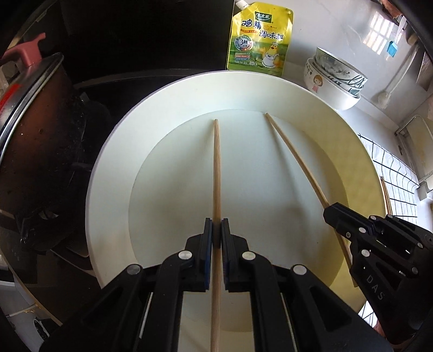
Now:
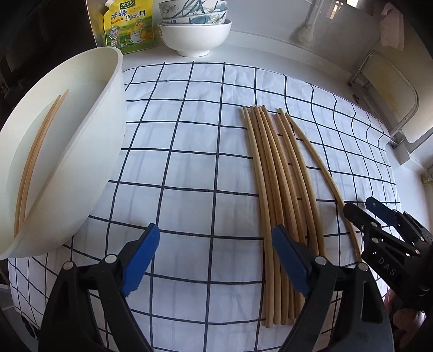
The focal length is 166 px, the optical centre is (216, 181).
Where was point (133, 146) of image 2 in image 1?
hidden
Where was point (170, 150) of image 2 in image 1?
hidden
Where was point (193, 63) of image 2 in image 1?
hidden
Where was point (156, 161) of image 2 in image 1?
hidden
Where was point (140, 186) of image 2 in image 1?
hidden
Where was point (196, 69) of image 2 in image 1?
hidden
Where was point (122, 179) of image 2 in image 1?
hidden
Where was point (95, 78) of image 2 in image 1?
[281, 116]
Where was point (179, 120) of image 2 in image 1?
hidden
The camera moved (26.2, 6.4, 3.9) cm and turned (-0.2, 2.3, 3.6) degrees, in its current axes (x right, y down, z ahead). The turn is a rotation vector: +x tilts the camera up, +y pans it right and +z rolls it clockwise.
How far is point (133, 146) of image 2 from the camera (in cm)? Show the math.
Same point in image 1: hidden, so can't triangulate
Depth by eye ≈ 15.8 cm
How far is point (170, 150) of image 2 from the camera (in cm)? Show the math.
Same point in image 1: hidden, so can't triangulate
Depth by eye ≈ 15.9 cm
